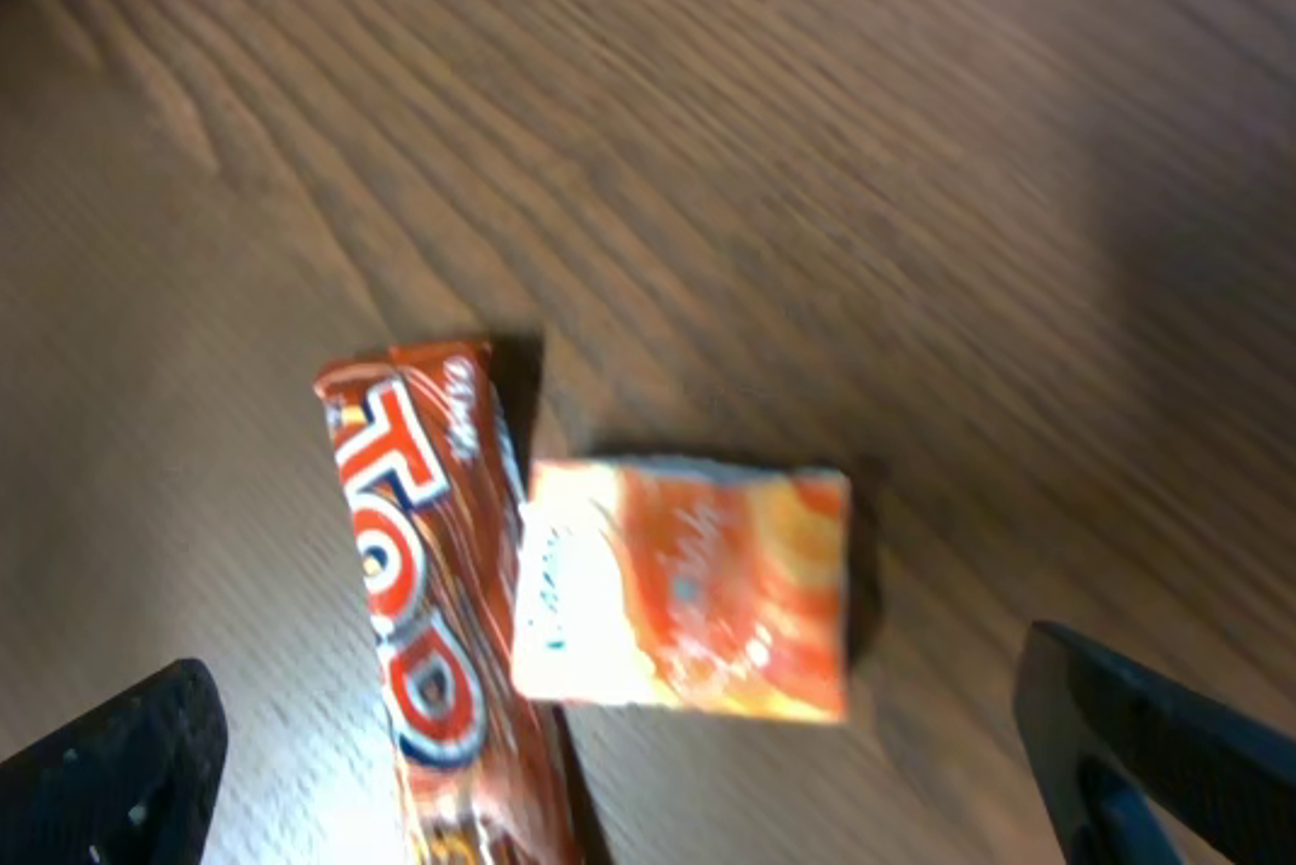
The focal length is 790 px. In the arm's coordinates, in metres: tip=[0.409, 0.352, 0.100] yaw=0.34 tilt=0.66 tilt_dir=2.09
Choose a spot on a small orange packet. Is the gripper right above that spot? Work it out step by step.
Small orange packet: at (677, 587)
Where the gripper would land: (647, 666)
Error right in the image ≈ 0.007 m
Error up in the image ≈ 0.016 m
Image right, in the arm's axes = (cos(yaw), sin(yaw)) = (cos(0.34), sin(0.34)) = (0.943, 0.333)
Image up, in the arm's axes = (-sin(yaw), cos(yaw)) = (-0.333, 0.943)
Move = error right · image right + error up · image up = 0.007 · (0.943, 0.333) + 0.016 · (-0.333, 0.943) = (0.001, 0.017) m
New position = tip + move = (0.409, 0.352) + (0.001, 0.017) = (0.410, 0.369) m
Distance to move = √(0.001² + 0.017²) = 0.017 m
Lined up (within 0.02 m)? 0.017 < 0.02, so yes
